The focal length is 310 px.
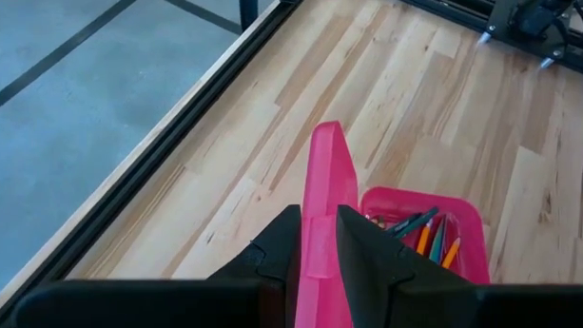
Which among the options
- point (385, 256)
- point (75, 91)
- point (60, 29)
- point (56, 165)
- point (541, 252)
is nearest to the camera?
point (385, 256)

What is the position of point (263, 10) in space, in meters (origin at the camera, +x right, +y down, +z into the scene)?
(-0.049, -0.270, 0.545)

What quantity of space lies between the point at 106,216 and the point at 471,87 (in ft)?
1.829

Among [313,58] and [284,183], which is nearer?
[284,183]

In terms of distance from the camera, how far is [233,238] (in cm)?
36.5

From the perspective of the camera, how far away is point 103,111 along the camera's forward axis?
1.516m

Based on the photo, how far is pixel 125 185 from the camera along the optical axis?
0.372 meters

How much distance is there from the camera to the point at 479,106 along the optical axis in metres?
0.480

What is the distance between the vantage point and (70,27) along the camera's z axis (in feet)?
5.837

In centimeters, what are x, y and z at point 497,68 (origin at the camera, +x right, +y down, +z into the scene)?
(35.3, -16.3, 52.0)

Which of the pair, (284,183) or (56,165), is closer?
(284,183)

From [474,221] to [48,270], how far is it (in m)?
0.492

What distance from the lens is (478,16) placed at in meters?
0.555

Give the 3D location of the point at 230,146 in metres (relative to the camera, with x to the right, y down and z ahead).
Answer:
(-0.083, -0.023, 0.421)

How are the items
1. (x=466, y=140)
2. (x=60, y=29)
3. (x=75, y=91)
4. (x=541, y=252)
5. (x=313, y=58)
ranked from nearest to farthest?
(x=541, y=252), (x=466, y=140), (x=313, y=58), (x=75, y=91), (x=60, y=29)

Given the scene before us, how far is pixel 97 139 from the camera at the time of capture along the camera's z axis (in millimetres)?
1443

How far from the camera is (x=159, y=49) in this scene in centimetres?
173.5

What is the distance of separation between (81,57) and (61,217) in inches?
36.21

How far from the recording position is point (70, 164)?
4.515 feet

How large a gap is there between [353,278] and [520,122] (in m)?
0.523

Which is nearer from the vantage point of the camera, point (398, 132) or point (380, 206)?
point (380, 206)

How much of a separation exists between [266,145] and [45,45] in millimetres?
1950

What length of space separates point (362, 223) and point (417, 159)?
0.377 meters
